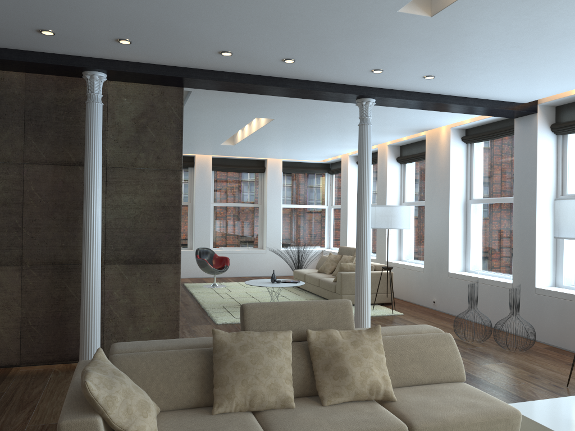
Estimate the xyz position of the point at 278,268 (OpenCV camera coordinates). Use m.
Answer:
(-0.22, 1.36, 12.81)

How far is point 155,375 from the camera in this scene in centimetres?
290

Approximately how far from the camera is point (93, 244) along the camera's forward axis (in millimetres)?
4823

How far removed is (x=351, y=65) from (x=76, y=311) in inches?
145

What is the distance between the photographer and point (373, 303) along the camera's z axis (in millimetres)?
8758

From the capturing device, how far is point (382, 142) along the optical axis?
9.61m

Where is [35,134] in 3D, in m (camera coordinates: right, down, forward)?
(-2.50, -0.81, 4.94)

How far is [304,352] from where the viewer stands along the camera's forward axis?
3.22 meters

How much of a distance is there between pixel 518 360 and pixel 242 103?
4473mm

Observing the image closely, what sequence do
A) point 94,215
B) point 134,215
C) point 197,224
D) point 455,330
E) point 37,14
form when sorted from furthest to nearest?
1. point 197,224
2. point 455,330
3. point 134,215
4. point 94,215
5. point 37,14

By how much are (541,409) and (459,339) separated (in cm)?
285

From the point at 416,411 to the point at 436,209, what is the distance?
5848 mm

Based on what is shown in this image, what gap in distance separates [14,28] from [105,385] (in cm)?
311

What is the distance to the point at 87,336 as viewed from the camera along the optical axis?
4.80 metres

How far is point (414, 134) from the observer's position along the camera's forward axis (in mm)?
9033

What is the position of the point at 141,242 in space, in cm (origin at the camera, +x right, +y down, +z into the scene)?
(-154, 28, 526)

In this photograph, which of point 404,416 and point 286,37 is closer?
point 404,416

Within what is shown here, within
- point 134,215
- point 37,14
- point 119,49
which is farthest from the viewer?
point 134,215

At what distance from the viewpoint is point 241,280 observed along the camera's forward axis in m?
11.9

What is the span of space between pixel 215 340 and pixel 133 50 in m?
2.84

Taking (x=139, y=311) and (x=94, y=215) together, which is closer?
(x=94, y=215)

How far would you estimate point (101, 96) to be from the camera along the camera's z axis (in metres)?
4.92

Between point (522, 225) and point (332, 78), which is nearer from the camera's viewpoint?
point (332, 78)
